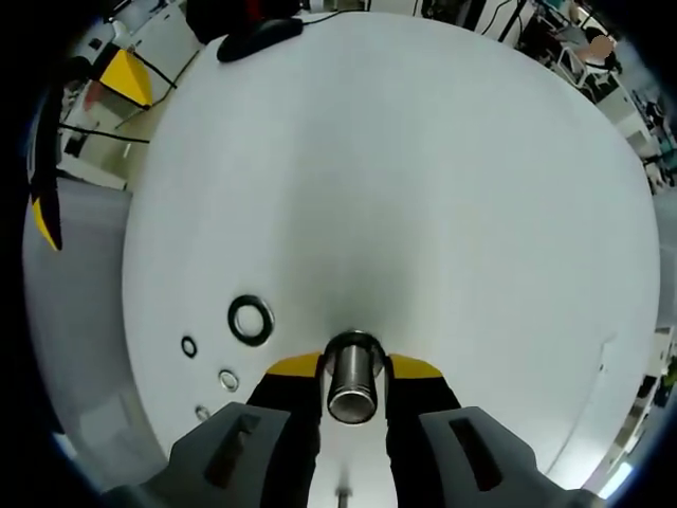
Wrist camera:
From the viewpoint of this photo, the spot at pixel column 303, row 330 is 13.6 cm away.
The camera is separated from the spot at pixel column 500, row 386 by 12.5 cm.
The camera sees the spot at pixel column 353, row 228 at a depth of 14.0 cm.
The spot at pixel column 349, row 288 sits 13.7 cm from the camera.
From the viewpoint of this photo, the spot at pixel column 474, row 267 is 13.4 cm away.
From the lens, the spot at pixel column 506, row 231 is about 13.5 cm away.
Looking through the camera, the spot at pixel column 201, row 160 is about 15.0 cm away.
